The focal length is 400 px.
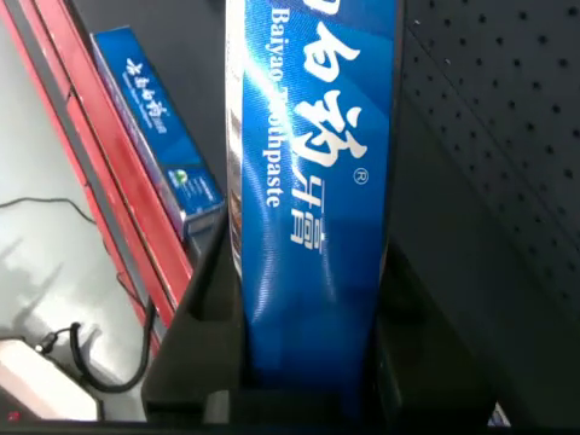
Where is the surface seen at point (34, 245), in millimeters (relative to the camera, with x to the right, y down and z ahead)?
(-745, 83, 1115)

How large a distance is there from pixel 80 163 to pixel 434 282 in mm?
1049

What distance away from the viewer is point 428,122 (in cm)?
45.9

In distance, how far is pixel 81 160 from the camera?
110.6 centimetres

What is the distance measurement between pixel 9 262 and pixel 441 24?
1.213m

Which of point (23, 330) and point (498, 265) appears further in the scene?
point (23, 330)

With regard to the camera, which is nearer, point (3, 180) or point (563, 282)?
point (563, 282)

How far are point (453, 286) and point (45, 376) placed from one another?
0.865 meters

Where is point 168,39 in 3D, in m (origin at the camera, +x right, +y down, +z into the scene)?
(-0.128, -0.186, 0.411)

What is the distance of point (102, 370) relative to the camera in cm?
105.1

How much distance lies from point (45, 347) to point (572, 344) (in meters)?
0.994

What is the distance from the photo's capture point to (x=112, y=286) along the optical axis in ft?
3.666

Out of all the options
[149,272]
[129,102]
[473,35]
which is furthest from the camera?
[149,272]

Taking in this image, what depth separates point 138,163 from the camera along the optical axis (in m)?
0.341

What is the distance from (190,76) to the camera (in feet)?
1.309

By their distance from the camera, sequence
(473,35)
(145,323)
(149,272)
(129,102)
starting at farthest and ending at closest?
(145,323), (149,272), (473,35), (129,102)

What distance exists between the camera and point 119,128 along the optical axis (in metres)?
0.353

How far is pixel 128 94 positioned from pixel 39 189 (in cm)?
102.5

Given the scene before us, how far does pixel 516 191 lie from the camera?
40.7 cm

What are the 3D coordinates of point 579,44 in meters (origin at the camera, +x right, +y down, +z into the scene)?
(0.225, -0.136, 0.334)

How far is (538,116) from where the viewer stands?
14.74 inches

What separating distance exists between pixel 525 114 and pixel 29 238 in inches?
48.43
